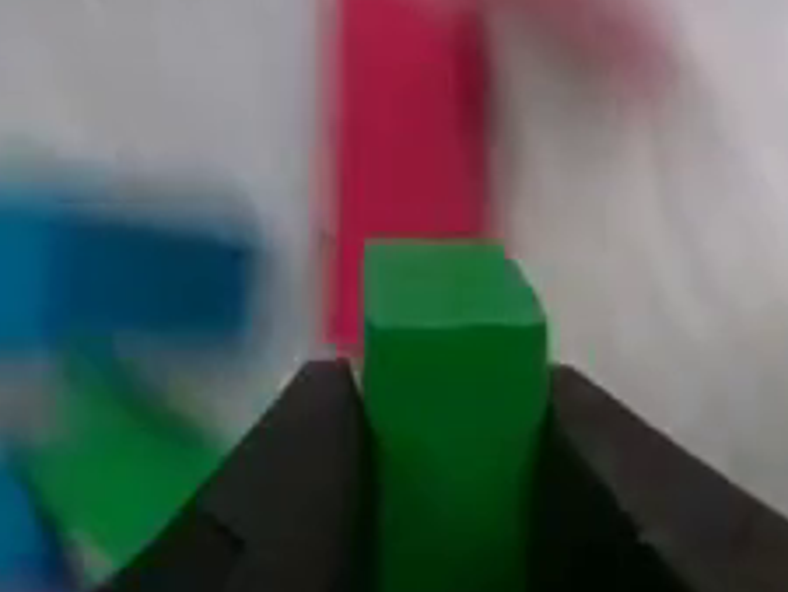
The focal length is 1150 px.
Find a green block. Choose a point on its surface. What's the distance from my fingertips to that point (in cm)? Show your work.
Where the fingertips would meet: pixel (442, 413), depth ≈ 10.9 cm
Green block: pixel (120, 464), depth ≈ 22.9 cm
Ahead = object depth − fingertip depth = 22.9 − 10.9 = 12.0 cm
Right of the fingertips ≈ -5.3 cm
Down from the fingertips ≈ 3.1 cm
Straight-line distance = √(ahead² + right² + down²) = √(12.0² + (-5.3)² + 3.1²) = 13.5 cm
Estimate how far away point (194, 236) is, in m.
0.218
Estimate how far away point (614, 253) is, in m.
0.197
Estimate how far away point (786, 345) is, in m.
0.180
